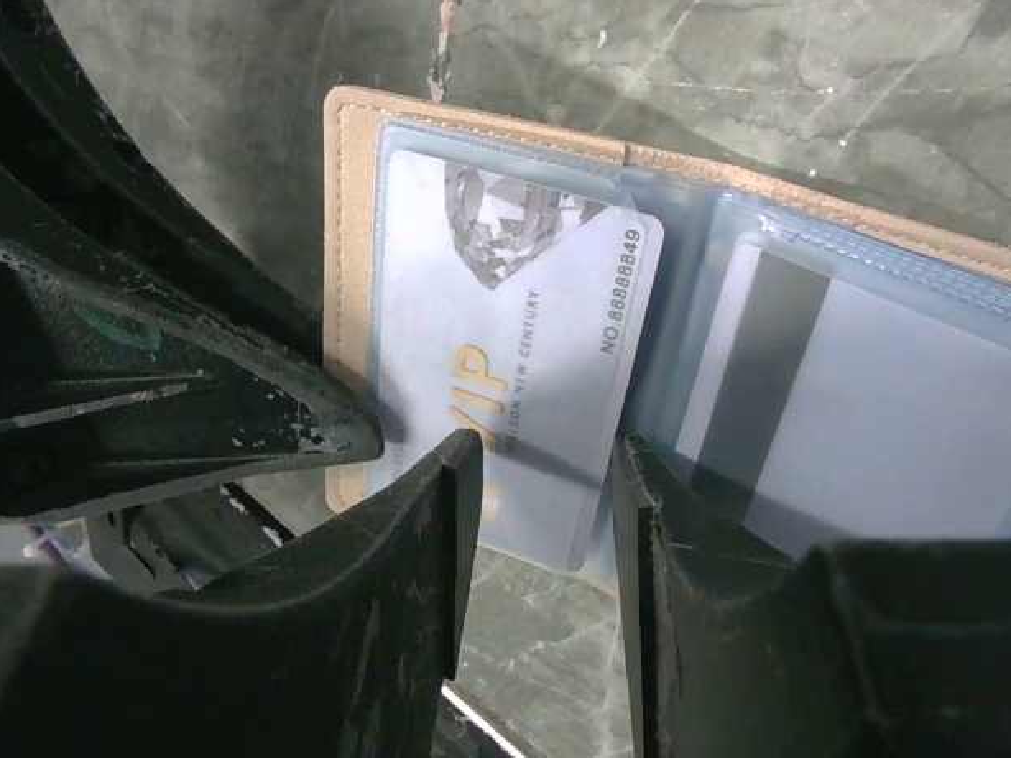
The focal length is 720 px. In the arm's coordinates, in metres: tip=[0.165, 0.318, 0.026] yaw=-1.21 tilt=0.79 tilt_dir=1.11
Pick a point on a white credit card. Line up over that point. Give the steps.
White credit card: pixel (515, 263)
Going straight down, the gripper lands at: (546, 449)
Error right in the image ≈ -0.001 m
Error up in the image ≈ 0.039 m
Image right, in the arm's axes = (cos(yaw), sin(yaw)) = (cos(-1.21), sin(-1.21)) = (0.353, -0.936)
Image up, in the arm's axes = (-sin(yaw), cos(yaw)) = (0.936, 0.353)
Move = error right * image right + error up * image up = -0.001 * (0.353, -0.936) + 0.039 * (0.936, 0.353) = (0.036, 0.015) m
Target = tip + move = (0.165, 0.318) + (0.036, 0.015) = (0.201, 0.333) m
Length of the move = sqrt(0.036^2 + 0.015^2) = 0.039 m
Lined up before moving (within 0.02 m)? 0.039 >= 0.02, so no
